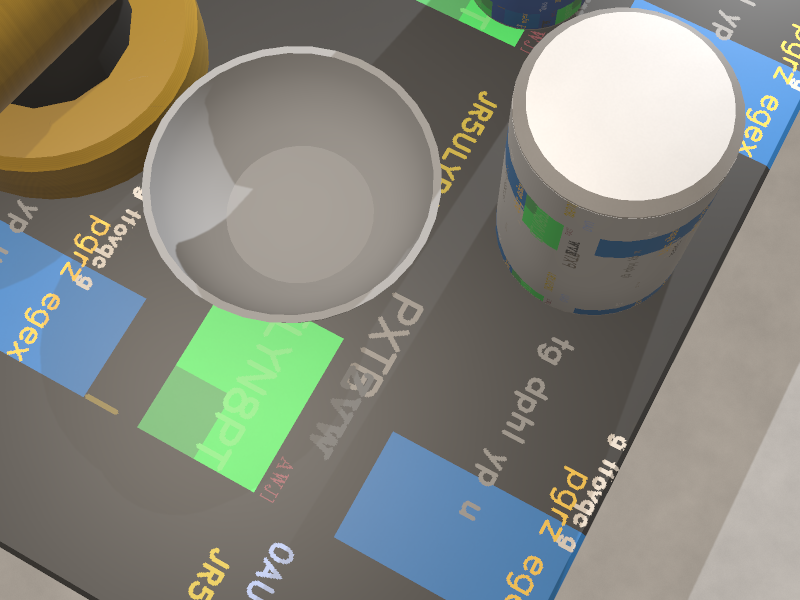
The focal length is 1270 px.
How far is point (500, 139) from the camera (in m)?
0.517
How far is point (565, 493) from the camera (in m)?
0.472
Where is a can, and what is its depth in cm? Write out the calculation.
Position in the image: (613, 157)
Edge pixels: (511, 105), (705, 213)
Apparent size = sqrt((705 - 511)^2 + (213 - 105)^2) = 222 px
Actual size: about 7.2 cm
Depth = focal length * actual size / apparent size = 1270 * 7.2 / 222 = 41.2 cm
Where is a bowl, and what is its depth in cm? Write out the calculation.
Position in the image: (291, 184)
Edge pixels: (142, 184), (440, 184)
Apparent size = 440 - 142 = 298 px
Actual size: about 11.1 cm
Depth = focal length * actual size / apparent size = 1270 * 11.1 / 298 = 47.3 cm
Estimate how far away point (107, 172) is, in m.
0.497
